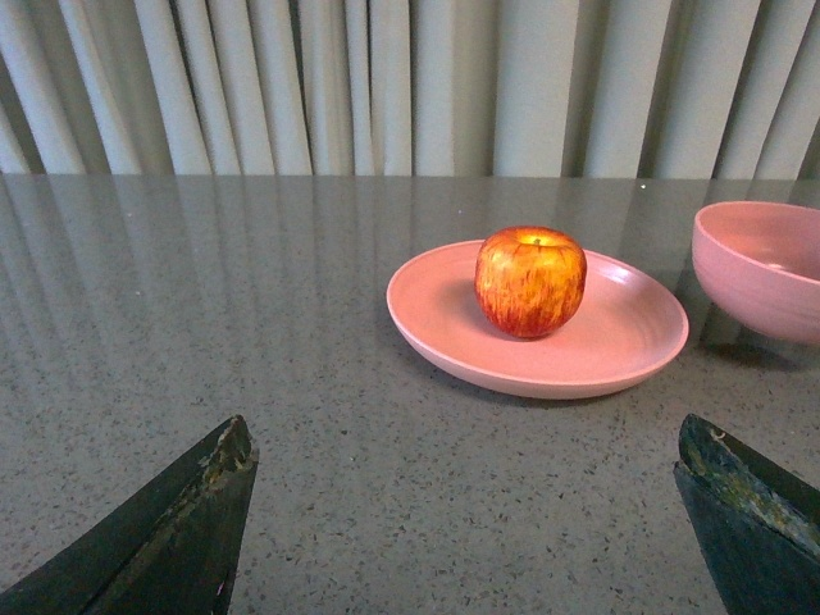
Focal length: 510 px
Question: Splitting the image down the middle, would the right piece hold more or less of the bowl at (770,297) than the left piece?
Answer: more

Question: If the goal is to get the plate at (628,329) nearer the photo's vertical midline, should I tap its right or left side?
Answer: right

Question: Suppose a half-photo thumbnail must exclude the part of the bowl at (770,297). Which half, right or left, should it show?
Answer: left

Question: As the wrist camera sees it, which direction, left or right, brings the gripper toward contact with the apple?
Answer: right

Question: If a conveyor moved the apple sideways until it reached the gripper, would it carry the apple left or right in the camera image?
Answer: left

